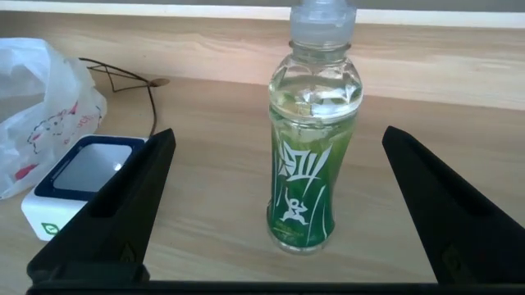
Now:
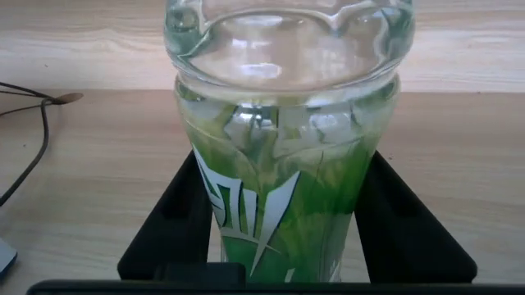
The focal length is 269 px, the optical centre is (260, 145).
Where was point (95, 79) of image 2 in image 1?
[179, 69]
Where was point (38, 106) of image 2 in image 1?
[143, 87]
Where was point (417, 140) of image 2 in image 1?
[420, 137]
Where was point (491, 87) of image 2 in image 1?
[494, 103]
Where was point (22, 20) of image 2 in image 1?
[134, 23]
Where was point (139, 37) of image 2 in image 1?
[218, 41]
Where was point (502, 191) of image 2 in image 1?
[469, 175]
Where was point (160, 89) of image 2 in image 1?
[227, 81]
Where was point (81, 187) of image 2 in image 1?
[188, 145]
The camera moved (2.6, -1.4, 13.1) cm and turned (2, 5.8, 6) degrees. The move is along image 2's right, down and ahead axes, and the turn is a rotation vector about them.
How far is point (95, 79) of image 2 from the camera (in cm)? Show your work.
Same point in image 1: (179, 69)
Lens distortion: small
Without the rotation = (179, 69) rotated by (-2, -5.8, -6) degrees = (142, 87)
Parallax in x = 142 - 95 = 47 px
Pixels from centre = 142 - 260 = -118 px
Depth = (focal length * move right - pixels from centre * move ahead) / parallax = (269 * 2.6 - (-118) * 13.1) / 47 = (699.4 - (-1545.8)) / 47 = 2245.2 / 47 = 47.8 cm
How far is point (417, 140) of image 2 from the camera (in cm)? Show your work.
Same point in image 1: (420, 137)
Lens distortion: small
Without the rotation = (420, 137) rotated by (-2, -5.8, -6) degrees = (384, 132)
Parallax in x = 384 - 417 = -33 px
Pixels from centre = 384 - 260 = 124 px
Depth = (focal length * move right - pixels from centre * move ahead) / parallax = (269 * 2.6 - 124 * 13.1) / (-33) = (699.4 - 1624.4) / (-33) = -925 / (-33) = 28.0 cm
